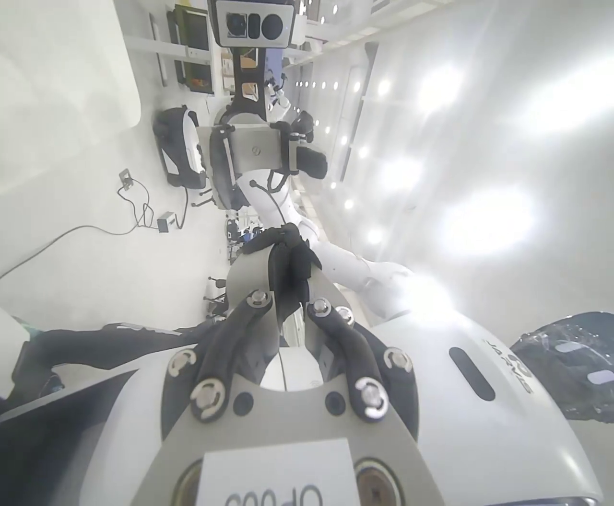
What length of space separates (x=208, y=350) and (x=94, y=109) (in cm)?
41.8

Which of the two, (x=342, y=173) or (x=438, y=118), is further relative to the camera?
(x=342, y=173)

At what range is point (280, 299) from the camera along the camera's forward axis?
0.116 meters

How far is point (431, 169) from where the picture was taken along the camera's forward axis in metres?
4.259

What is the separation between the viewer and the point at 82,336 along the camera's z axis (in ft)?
2.574

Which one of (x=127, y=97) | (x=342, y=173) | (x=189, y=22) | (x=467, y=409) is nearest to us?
(x=467, y=409)

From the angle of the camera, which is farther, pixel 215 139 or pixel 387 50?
pixel 387 50

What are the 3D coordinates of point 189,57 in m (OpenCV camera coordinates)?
(-0.694, -1.278, 1.406)

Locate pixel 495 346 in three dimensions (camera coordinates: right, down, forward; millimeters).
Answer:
(313, 148, 334)

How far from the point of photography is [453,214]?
4.097 metres

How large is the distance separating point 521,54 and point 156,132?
5.003 meters

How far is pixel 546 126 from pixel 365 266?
14.737 ft

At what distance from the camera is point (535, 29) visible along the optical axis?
2972mm

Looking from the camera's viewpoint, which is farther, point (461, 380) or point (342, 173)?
point (342, 173)

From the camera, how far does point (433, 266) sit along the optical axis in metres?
4.558

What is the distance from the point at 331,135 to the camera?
627.2cm

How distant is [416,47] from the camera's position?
4.091 m

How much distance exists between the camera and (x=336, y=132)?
610.8 cm

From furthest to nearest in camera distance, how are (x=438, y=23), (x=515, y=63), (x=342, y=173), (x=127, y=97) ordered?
(x=342, y=173), (x=438, y=23), (x=515, y=63), (x=127, y=97)

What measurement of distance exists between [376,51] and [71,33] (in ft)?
21.513

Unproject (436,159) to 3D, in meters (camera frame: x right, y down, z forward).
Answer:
(2.754, -1.795, 4.162)

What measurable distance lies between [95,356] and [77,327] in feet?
1.860

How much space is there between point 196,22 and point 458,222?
474.4 cm
